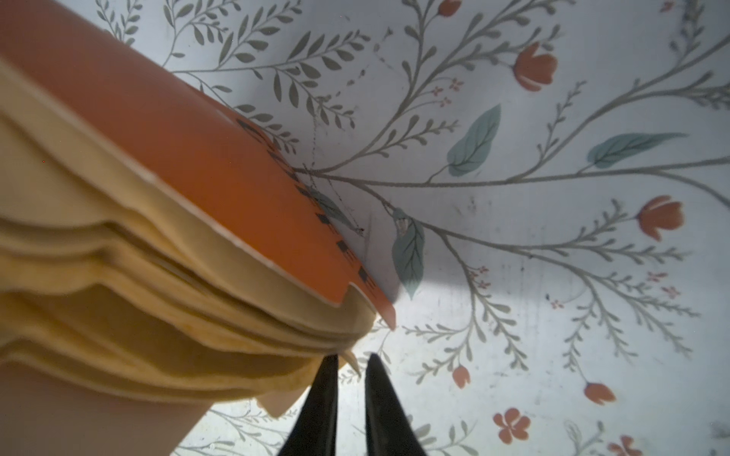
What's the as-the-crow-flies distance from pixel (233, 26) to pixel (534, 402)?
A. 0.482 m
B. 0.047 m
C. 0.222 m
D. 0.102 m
C. 0.222 m
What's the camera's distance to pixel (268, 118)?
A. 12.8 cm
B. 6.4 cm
A. 12.8 cm
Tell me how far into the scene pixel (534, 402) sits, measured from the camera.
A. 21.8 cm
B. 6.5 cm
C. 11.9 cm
C. 11.9 cm
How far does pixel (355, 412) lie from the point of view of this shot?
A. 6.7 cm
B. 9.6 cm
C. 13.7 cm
C. 13.7 cm
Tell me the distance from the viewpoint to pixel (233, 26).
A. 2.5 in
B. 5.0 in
B. 5.0 in
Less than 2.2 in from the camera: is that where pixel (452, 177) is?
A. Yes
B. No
B. No
